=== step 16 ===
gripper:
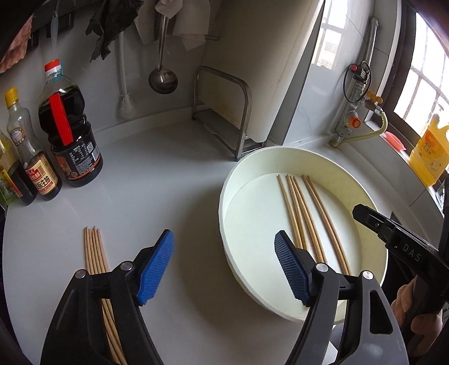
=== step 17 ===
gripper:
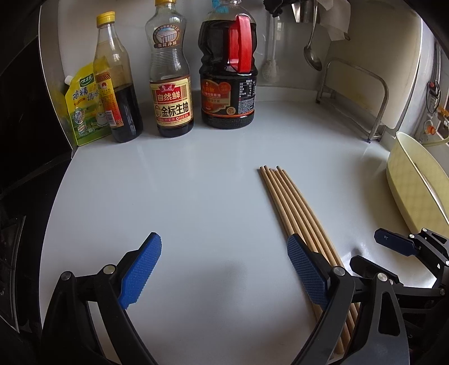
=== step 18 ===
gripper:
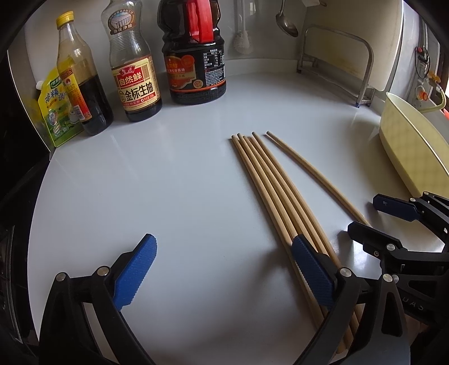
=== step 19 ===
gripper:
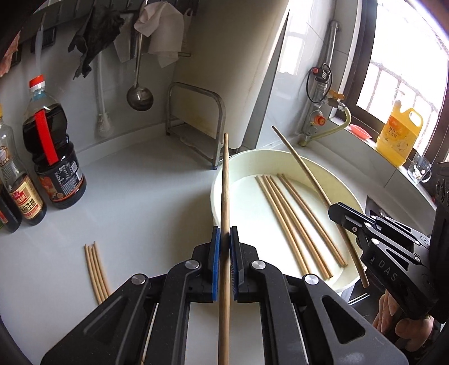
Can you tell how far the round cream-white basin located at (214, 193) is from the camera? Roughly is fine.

Approximately 226 millimetres

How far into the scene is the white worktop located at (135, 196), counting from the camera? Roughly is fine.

Approximately 302 millimetres

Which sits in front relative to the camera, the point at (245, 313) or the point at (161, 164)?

The point at (245, 313)

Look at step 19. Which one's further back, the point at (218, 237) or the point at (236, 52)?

The point at (236, 52)

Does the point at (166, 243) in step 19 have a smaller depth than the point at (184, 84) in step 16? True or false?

True

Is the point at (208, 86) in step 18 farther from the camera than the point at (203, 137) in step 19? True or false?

False

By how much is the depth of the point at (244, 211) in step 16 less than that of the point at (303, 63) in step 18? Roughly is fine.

111 millimetres

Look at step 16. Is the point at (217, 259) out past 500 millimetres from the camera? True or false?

False

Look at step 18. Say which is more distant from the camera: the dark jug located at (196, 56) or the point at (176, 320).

The dark jug located at (196, 56)

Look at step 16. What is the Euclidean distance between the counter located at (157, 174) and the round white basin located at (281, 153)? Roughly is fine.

Approximately 238 millimetres

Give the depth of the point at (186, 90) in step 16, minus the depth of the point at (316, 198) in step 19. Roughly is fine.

67 millimetres

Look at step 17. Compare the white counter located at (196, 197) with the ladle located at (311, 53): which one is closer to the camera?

The white counter

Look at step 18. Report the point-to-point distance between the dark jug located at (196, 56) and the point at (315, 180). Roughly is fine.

Approximately 226 millimetres

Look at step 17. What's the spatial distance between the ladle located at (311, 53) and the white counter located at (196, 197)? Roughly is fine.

Approximately 411 millimetres

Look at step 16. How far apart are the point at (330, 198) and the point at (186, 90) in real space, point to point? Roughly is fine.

Approximately 443 millimetres

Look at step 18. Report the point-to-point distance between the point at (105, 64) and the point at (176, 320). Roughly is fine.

Approximately 419 millimetres

